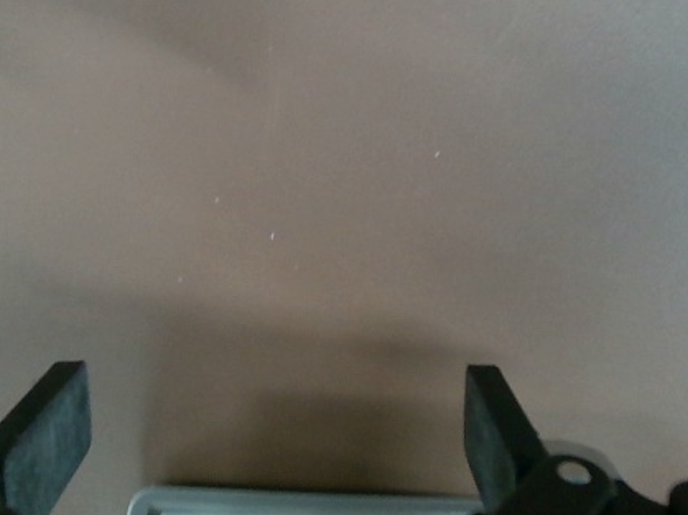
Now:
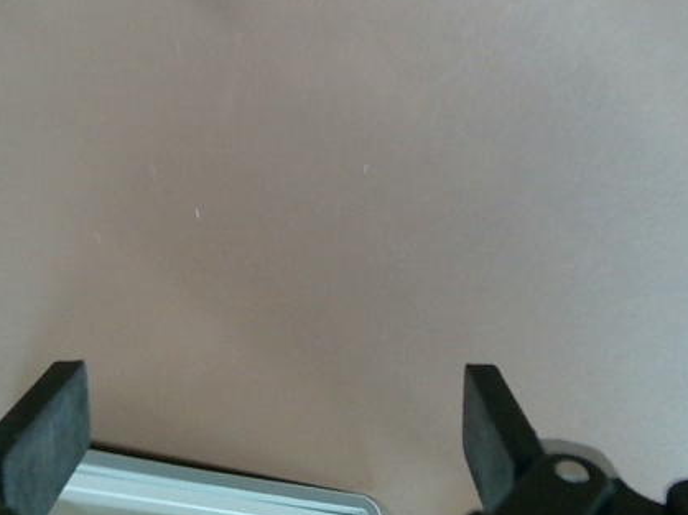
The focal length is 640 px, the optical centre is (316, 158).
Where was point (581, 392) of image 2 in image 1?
out of view
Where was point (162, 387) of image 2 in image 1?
[278, 418]
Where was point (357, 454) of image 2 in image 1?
hidden
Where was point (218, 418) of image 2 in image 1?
[342, 442]
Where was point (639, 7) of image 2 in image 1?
out of view
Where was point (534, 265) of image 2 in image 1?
[653, 223]
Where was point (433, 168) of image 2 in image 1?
[511, 138]
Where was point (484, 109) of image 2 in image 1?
[554, 61]
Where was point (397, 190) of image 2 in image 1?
[476, 170]
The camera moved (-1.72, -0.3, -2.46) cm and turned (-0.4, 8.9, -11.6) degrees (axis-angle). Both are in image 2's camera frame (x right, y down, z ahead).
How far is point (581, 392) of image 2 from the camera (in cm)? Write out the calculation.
In image 1: out of view, so can't triangulate
Estimated depth ≈ 44.3 cm
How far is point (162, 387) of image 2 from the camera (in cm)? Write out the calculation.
In image 1: (278, 418)
Lens distortion: small
Without the rotation = (278, 418) rotated by (0.4, -8.9, 11.6) degrees = (124, 397)
Shift in x = 124 - 162 = -38 px
Pixels from centre = 124 - 316 = -192 px
Depth = (focal length × move right - pixels from centre × move ahead) / shift = (640 × (-1.72) - (-192) × (-2.46)) / (-38) = (-1100.8 - 472.32) / (-38) = -1573.12 / (-38) = 41.4 cm
